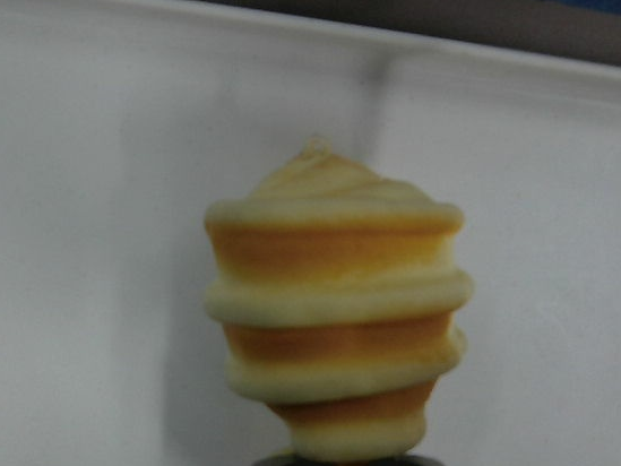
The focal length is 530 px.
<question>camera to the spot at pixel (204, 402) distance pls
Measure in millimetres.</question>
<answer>The depth is 185 millimetres.</answer>
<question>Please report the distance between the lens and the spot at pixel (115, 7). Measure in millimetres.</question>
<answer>Somewhere near 143 millimetres.</answer>
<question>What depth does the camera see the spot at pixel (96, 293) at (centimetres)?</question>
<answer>17.2 centimetres from the camera.</answer>
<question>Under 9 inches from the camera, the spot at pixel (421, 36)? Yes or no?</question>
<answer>yes</answer>
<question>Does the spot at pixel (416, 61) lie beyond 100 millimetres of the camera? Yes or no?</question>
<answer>yes</answer>
